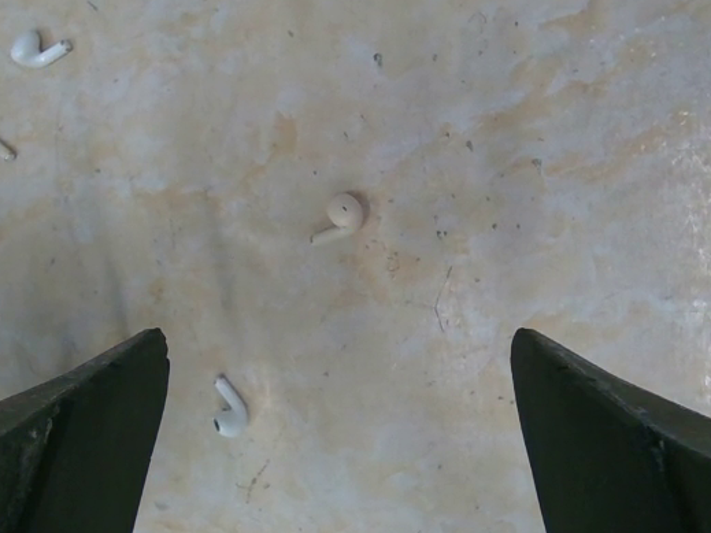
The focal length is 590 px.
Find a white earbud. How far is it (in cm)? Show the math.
Position in the image: (33, 58)
Edges: (14, 44), (60, 57)
Size in pixels = √((60 - 14)² + (57 - 44)²) = 48 px
Physical size ≈ 2.4 cm
Depth = focal length · physical size / size in pixels = 590 · 2.4 / 48 = 29.5 cm
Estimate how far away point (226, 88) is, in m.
0.29
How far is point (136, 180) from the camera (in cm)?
31.6
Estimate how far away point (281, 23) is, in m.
0.28
